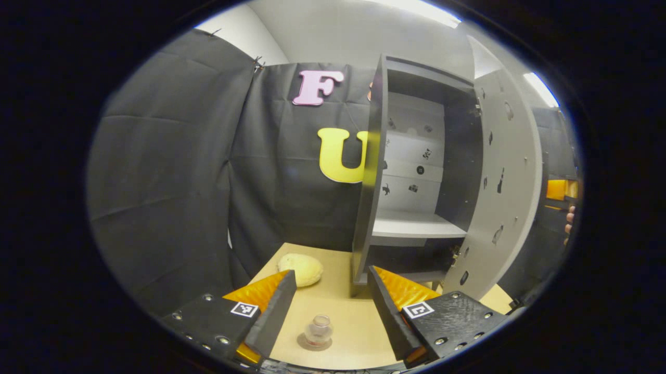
> So how far away from us is the surface at (x=434, y=123) in this picture?
63.1 cm
> What distance is the surface at (x=330, y=248) from the camera at?
93.3 cm
> The surface at (x=304, y=116) and the surface at (x=403, y=121): which of them is farther from the lens?
The surface at (x=304, y=116)
> If I'm looking through this camera, how far away is the surface at (x=366, y=117)?
82.2 cm
> The surface at (x=350, y=150) is how far from the camera?
83.7 cm
> Kindly provide the distance between the surface at (x=304, y=116) and the surface at (x=330, y=248).
87.2 cm
> is the surface at (x=310, y=191) further away than 50 cm from cam
Yes
> distance the surface at (x=366, y=117) and the surface at (x=403, y=121)
24.1 cm
